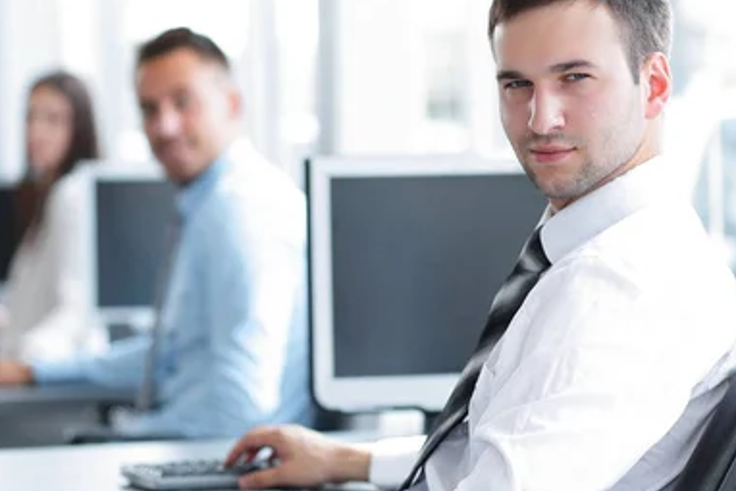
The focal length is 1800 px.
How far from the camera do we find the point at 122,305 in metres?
4.70

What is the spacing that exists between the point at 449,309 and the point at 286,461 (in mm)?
565

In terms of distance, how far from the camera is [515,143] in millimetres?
2179

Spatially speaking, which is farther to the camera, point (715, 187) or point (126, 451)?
point (715, 187)

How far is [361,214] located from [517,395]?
1.22 meters

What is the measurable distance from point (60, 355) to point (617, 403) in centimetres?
309

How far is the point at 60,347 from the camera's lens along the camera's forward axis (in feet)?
15.9

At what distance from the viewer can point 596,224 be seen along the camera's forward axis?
214cm

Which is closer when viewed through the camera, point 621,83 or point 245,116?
point 621,83

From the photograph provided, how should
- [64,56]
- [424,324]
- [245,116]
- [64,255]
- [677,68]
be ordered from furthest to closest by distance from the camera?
[64,56]
[245,116]
[64,255]
[677,68]
[424,324]

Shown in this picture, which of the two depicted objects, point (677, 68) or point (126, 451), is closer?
point (126, 451)

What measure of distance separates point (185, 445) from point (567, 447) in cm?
146

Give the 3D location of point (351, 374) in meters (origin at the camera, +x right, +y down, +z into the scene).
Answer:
(-0.03, 0.22, 3.12)

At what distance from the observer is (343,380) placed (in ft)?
10.2

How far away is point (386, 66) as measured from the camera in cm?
526

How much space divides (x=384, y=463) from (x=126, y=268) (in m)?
2.13

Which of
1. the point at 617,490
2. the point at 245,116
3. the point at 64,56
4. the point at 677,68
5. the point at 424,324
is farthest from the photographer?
the point at 64,56

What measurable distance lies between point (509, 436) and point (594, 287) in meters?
0.20

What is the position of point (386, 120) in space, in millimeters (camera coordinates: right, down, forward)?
(53, -366, 5258)

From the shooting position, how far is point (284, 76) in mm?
6926

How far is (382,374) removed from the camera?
3.12 meters

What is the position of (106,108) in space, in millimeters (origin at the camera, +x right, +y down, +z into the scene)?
(-1322, -693, 9076)

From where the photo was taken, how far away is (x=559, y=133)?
2.11m
